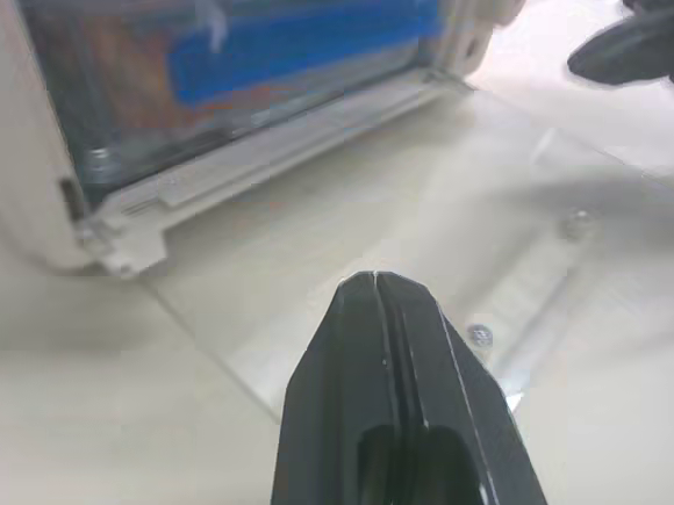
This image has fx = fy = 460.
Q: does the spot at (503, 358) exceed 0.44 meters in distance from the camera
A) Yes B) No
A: B)
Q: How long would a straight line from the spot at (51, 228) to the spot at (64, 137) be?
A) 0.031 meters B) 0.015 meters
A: A)
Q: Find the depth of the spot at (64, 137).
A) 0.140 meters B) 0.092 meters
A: A)
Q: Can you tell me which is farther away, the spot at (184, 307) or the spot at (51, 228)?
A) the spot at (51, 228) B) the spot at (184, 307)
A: B)
